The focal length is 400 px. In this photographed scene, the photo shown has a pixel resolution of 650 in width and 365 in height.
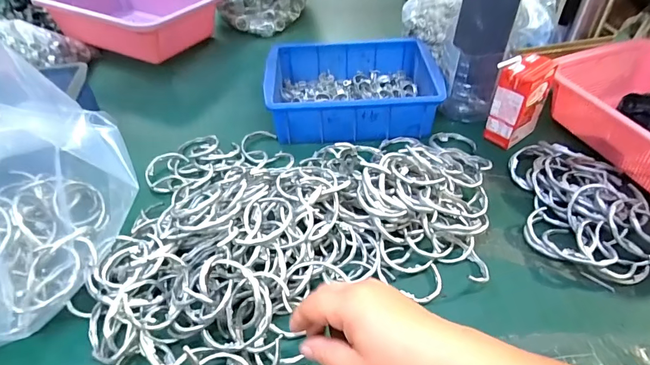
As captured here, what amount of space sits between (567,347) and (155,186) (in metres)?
0.476

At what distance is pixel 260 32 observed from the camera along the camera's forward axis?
793mm

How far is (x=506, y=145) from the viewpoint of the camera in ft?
1.756

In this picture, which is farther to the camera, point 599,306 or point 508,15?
point 508,15

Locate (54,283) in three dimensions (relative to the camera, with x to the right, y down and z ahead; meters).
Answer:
(-0.263, 0.098, 0.385)

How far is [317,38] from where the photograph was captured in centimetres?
83.0

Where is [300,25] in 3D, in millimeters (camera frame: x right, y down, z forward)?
(-52, -338, 851)

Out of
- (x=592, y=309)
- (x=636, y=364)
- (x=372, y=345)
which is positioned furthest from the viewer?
(x=592, y=309)

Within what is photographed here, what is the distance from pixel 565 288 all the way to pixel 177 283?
38.2cm

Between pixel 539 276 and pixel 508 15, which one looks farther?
pixel 508 15

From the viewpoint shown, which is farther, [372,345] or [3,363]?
[3,363]

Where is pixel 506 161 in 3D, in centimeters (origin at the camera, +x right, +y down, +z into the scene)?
(24.0, -2.8, 52.5)

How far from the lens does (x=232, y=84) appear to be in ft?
2.303

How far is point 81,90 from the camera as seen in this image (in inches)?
22.98

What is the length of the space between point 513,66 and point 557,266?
0.243 metres

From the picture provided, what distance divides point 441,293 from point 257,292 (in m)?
0.183

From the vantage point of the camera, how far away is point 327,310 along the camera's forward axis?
0.910 ft

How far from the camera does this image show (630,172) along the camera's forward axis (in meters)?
0.482

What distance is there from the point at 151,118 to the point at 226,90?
0.436 feet

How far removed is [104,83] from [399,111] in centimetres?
51.1

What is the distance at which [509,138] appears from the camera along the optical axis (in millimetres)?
531

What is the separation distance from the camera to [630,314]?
1.231 feet

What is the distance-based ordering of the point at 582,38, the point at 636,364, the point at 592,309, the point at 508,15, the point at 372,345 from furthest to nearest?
the point at 582,38, the point at 508,15, the point at 592,309, the point at 636,364, the point at 372,345
